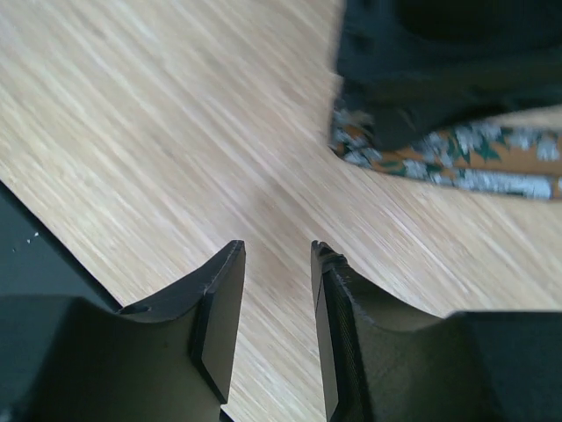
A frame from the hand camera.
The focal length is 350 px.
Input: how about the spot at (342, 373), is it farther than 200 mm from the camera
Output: no
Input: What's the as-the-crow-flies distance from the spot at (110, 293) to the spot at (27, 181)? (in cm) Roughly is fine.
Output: approx. 9 cm
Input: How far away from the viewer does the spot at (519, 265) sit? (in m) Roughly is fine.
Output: approx. 0.22 m
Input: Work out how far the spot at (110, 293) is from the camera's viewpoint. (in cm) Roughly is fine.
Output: approx. 22 cm
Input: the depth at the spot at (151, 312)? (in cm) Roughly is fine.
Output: approx. 7 cm
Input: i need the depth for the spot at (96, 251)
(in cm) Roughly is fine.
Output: approx. 22 cm
